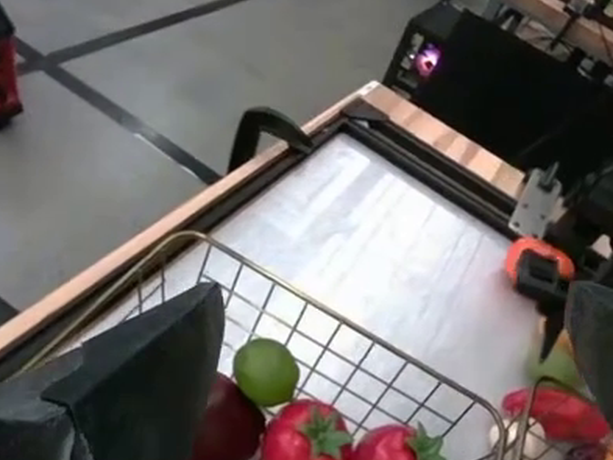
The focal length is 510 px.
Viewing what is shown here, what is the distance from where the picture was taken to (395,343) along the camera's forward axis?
0.527 meters

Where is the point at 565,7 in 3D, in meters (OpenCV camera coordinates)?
(0.926, -0.799, 1.710)

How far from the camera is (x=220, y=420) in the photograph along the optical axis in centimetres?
37.1

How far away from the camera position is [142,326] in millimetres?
86

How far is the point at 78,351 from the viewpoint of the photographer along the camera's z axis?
0.078 m

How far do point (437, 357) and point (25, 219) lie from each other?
136.4 cm

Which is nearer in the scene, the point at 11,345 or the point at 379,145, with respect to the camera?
the point at 11,345

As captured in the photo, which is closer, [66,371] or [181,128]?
[66,371]

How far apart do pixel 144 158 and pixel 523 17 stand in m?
1.500

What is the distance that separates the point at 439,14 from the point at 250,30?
0.998 meters

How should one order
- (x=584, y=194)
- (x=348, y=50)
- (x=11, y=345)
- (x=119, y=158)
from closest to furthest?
(x=11, y=345) → (x=584, y=194) → (x=119, y=158) → (x=348, y=50)

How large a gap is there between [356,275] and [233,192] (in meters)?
0.171

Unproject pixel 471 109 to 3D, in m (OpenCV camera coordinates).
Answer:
(0.648, -0.471, 1.920)

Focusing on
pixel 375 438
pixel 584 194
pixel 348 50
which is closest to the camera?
pixel 375 438

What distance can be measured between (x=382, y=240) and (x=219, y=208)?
20.3cm

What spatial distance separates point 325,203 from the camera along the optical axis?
64.2 cm

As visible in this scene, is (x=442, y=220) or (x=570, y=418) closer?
(x=570, y=418)

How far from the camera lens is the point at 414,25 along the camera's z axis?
84.94 inches

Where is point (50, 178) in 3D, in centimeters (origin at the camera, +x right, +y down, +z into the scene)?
(-79.0, -16.1, 163.3)

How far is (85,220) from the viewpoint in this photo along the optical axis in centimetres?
156.2

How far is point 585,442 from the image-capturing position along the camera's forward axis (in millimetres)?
483

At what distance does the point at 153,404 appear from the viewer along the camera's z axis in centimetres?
8.0

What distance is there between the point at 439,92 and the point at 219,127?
89.0 centimetres
